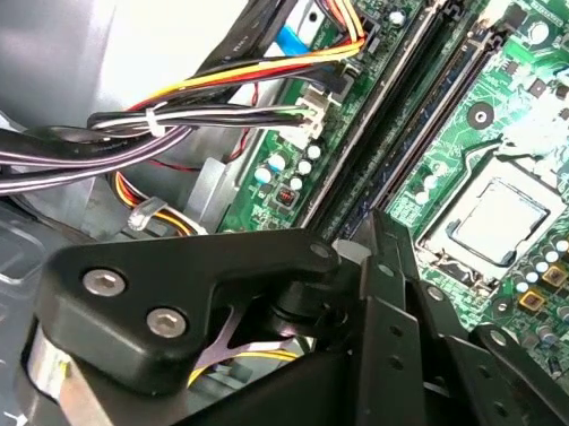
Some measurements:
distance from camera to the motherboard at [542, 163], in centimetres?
20.7
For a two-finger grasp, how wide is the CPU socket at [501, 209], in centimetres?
4.9
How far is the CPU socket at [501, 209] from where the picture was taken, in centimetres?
21.8
